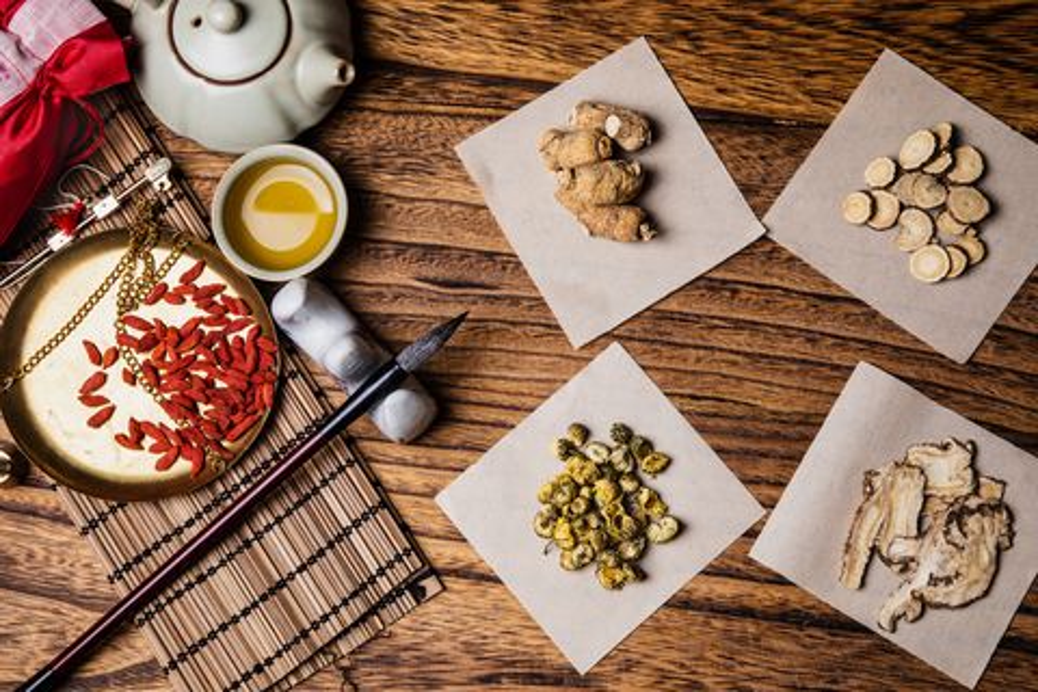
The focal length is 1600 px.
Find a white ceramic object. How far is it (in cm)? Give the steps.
Position in the image: (349, 355)
Opposite edges: (282, 288), (424, 431)
Span in the image = √((424 − 282)² + (431 − 288)²) = 202 px
True span ≈ 10.8 cm
Depth = focal length × true span ÷ span in the image = 1600 × 10.8 ÷ 202 = 85.5 cm
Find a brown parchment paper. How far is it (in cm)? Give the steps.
Position in the image: (533, 461)
Opposite edges: (489, 626), (693, 431)
Span in the image = √((693 − 489)² + (626 − 431)²) = 282 px
True span ≈ 15.6 cm
Depth = focal length × true span ÷ span in the image = 1600 × 15.6 ÷ 282 = 88.5 cm
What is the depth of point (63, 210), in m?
0.899
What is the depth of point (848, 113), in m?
0.892
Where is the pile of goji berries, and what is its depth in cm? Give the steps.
Position in the image: (191, 375)
Opposite edges: (135, 448), (245, 301)
Span in the image = √((245 − 135)² + (448 − 301)²) = 184 px
True span ≈ 10.1 cm
Depth = focal length × true span ÷ span in the image = 1600 × 10.1 ÷ 184 = 87.8 cm
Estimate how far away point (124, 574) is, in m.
0.881
